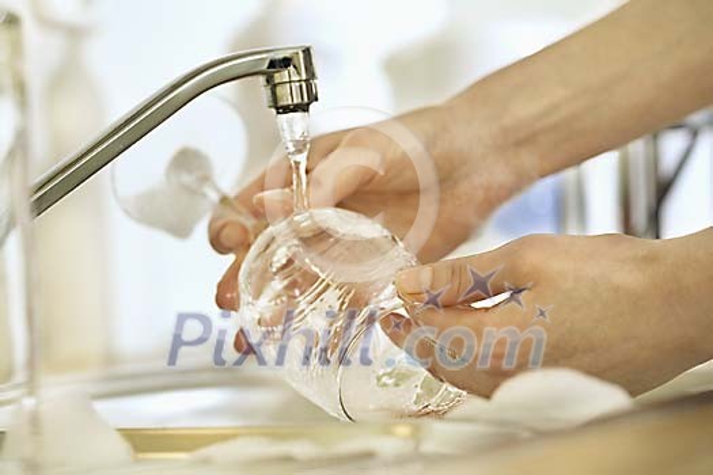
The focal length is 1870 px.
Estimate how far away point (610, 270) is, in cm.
86.9
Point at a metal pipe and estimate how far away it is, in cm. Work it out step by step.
Location: (173, 98)
Edges: (34, 185), (308, 52)
Span in pixels = √((308 - 34)² + (185 - 52)²) = 305 px
Real span ≈ 14.5 cm
Distance = focal length × real span / span in pixels = 1870 × 14.5 / 305 = 88.9 cm
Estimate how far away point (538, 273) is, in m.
0.864
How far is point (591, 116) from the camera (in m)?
1.174
